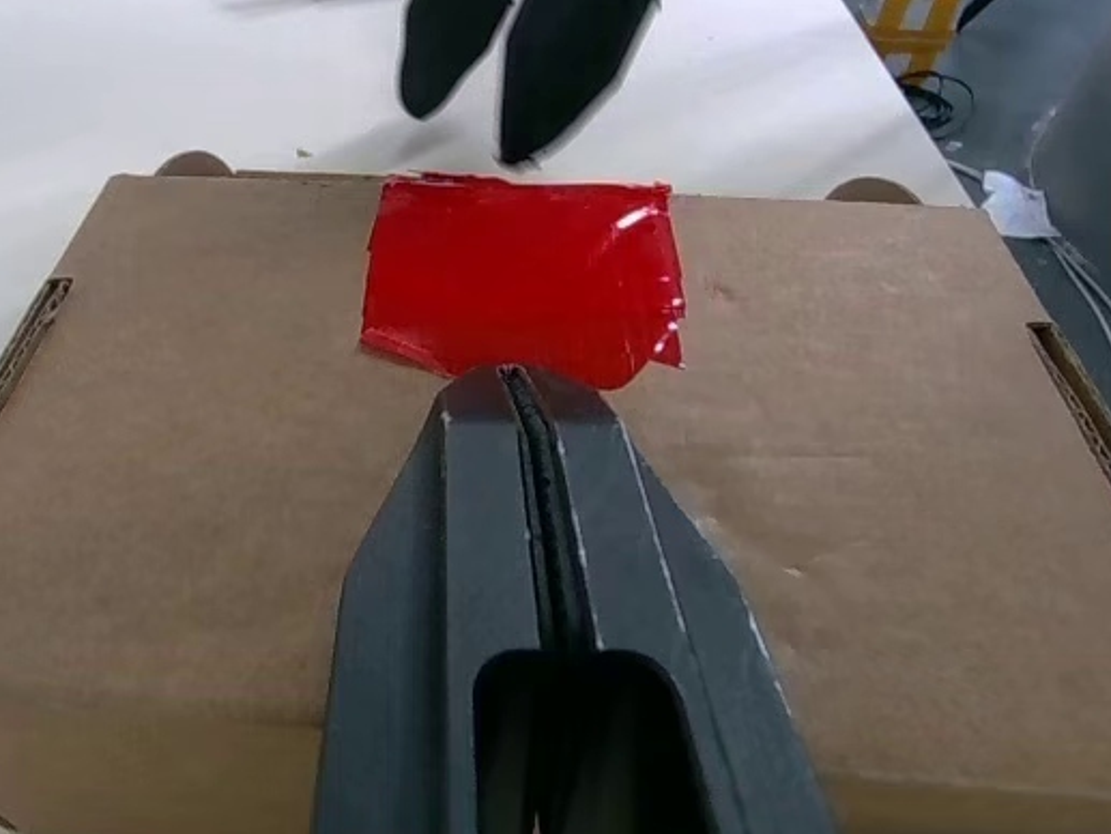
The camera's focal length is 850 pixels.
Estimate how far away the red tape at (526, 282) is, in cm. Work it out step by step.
Actual size: about 4.6 cm
Endpoints: (369, 275), (680, 289)
Apparent size = sqrt((680 - 369)^2 + (289 - 275)^2) = 311 px
Depth = focal length * actual size / apparent size = 850 * 4.6 / 311 = 12.6 cm
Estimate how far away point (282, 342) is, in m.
0.120
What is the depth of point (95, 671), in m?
0.087
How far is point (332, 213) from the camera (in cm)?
14.0
